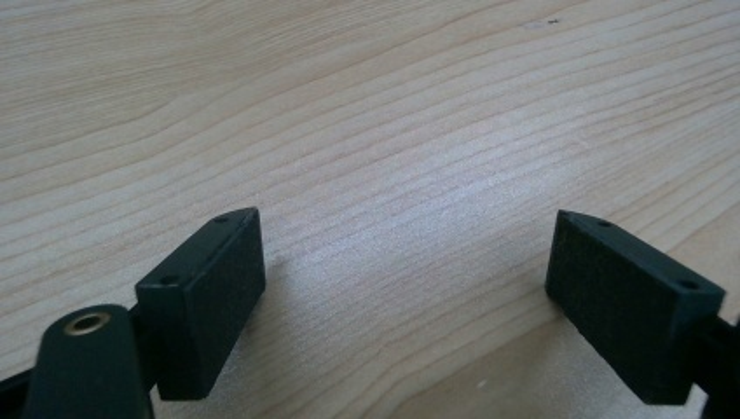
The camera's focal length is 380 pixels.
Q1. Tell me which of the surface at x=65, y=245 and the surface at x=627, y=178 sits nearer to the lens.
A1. The surface at x=65, y=245 is the nearer one.

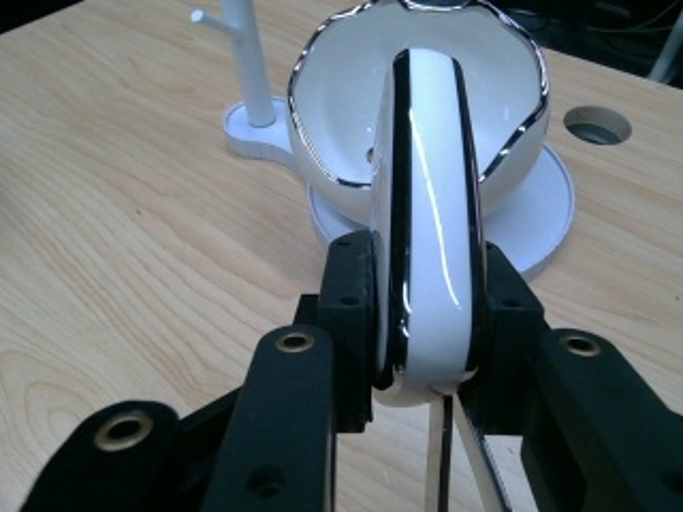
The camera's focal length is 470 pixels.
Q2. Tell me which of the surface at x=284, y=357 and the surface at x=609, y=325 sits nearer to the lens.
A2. The surface at x=284, y=357 is the nearer one.

